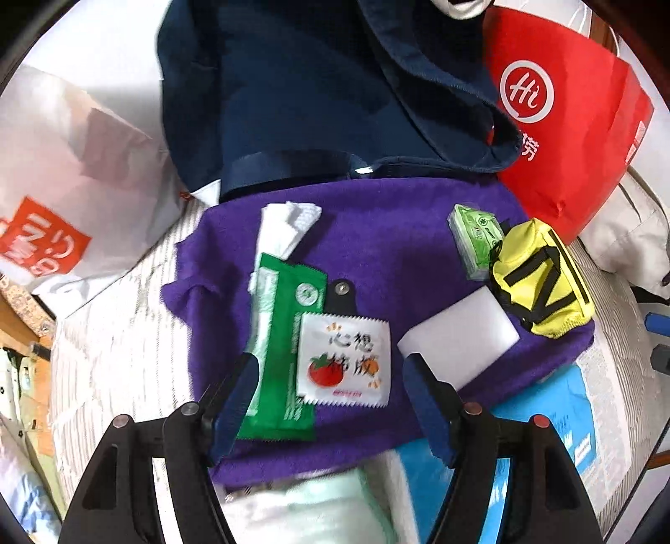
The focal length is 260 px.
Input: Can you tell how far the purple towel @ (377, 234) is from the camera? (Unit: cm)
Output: 23.2
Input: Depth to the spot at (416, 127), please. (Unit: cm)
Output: 23.3
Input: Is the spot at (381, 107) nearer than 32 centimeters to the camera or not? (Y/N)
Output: Y.
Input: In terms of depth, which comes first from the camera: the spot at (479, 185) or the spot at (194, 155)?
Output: spot at (194, 155)
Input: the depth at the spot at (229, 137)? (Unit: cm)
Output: 20.9
